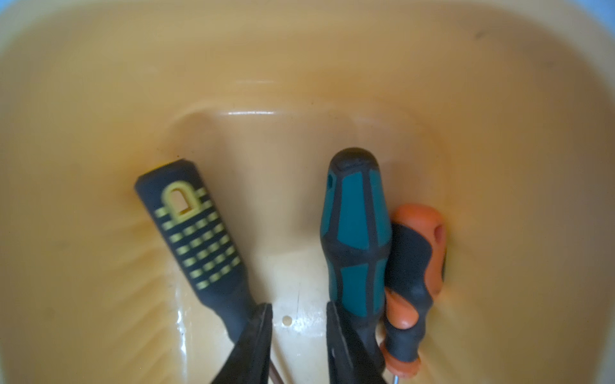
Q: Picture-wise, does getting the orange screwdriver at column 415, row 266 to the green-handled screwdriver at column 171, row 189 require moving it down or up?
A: up
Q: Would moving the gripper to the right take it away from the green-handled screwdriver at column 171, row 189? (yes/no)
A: yes
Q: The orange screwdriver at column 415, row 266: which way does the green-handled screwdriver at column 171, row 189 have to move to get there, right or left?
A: right
